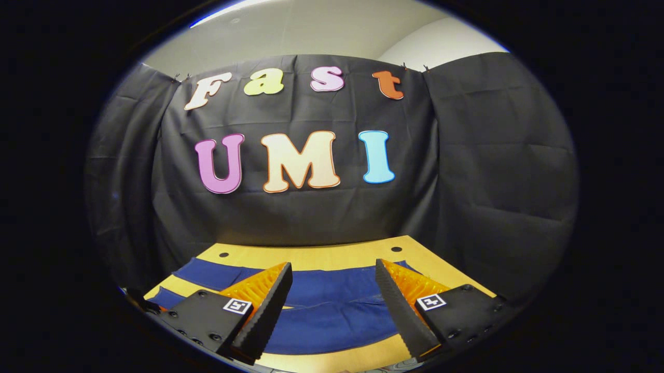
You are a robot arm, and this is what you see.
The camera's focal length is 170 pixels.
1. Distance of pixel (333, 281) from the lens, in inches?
17.7 inches
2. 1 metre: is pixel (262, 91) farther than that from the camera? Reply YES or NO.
NO
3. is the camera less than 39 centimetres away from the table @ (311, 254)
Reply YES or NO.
NO
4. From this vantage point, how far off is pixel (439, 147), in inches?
34.9 inches
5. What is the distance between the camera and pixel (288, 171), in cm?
70.5 centimetres
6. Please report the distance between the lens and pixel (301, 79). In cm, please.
69.6 centimetres
